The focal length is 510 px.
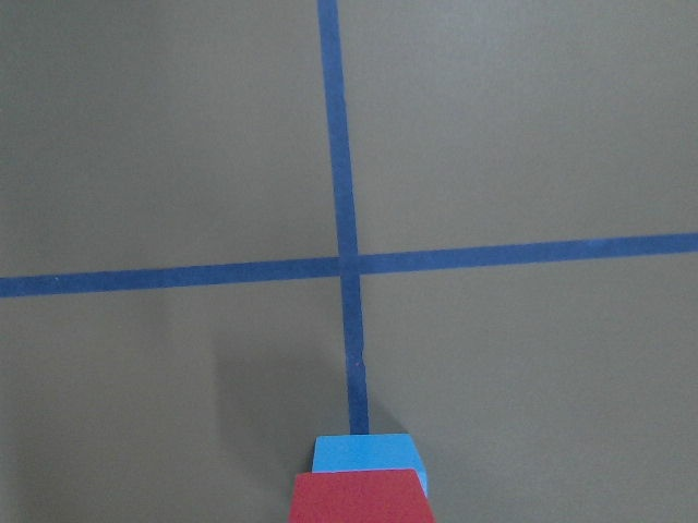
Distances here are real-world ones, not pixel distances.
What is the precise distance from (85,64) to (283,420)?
8.03 inches

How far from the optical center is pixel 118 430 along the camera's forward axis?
0.255 m

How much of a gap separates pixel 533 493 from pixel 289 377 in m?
0.138

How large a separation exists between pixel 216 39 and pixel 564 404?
0.255 metres

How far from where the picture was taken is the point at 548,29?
25.7 centimetres

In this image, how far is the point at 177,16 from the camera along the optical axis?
0.829 feet

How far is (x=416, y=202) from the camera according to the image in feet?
0.840

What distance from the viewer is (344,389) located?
0.256 m

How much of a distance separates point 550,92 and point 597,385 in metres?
0.151

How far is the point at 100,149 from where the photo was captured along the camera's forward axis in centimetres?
25.3

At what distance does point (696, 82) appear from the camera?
0.259m

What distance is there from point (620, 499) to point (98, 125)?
1.068ft

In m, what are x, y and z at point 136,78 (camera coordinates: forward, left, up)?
(0.253, 0.106, 0.092)

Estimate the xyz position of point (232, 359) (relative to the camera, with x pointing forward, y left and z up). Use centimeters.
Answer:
(25.5, 5.9, -4.8)

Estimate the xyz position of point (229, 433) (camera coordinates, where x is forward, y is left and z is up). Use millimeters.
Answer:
(256, 60, -86)

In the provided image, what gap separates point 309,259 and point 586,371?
0.498 feet

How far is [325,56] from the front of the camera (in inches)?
10.02

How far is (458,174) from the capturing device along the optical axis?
0.256m
